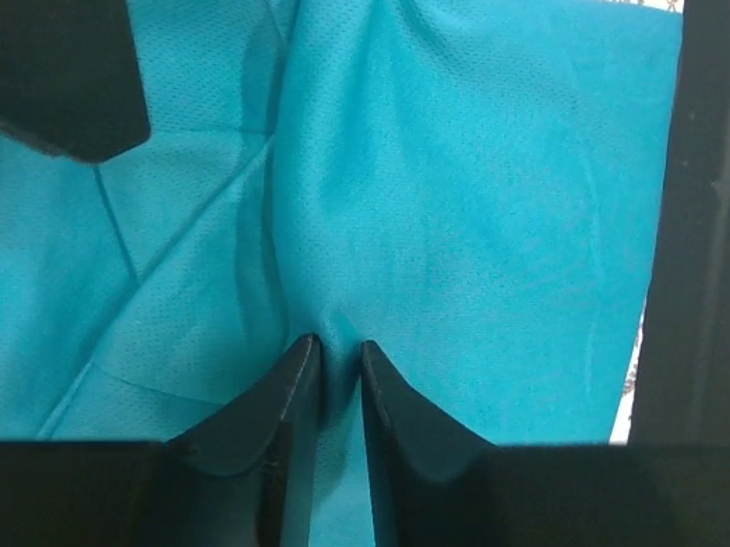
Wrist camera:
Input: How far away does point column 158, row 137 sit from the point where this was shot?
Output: 14.1 cm
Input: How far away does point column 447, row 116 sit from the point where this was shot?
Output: 16.5 cm
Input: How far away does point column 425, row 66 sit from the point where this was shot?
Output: 16.1 cm
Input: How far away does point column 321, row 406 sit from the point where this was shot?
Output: 15.4 cm
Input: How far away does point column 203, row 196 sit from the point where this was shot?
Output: 14.9 cm
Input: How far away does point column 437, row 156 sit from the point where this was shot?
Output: 16.6 cm
